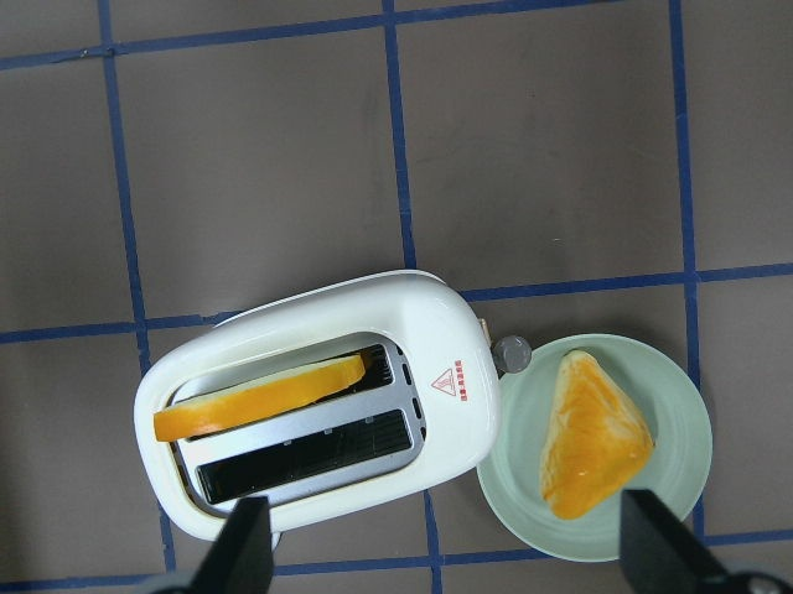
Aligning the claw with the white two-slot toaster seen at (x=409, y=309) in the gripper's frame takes 0.3 inches left and 1.3 inches up.
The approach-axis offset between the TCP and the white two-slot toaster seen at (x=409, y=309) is 7.2 inches.
